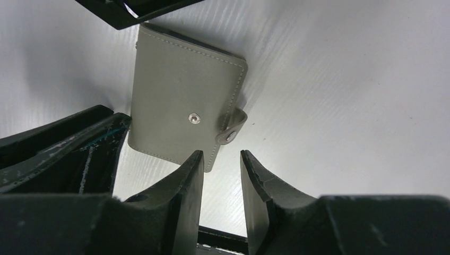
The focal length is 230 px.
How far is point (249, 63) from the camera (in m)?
0.174
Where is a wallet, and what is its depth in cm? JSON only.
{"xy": [189, 74], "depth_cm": 15.8}
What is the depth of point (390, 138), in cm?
21.5
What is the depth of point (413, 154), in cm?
22.6
